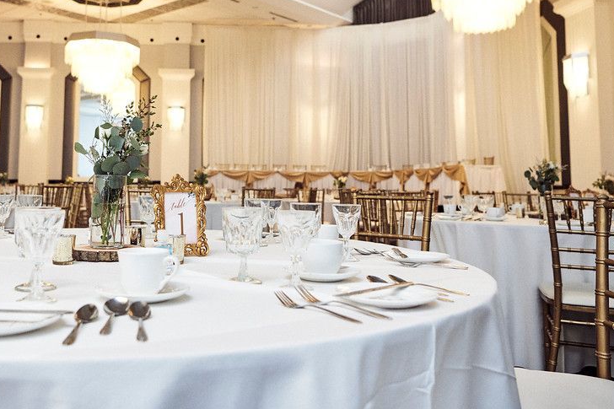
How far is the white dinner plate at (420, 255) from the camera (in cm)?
175.7
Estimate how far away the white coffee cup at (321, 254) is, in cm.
144.4
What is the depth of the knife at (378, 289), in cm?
122.9
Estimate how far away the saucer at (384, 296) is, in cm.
113.9
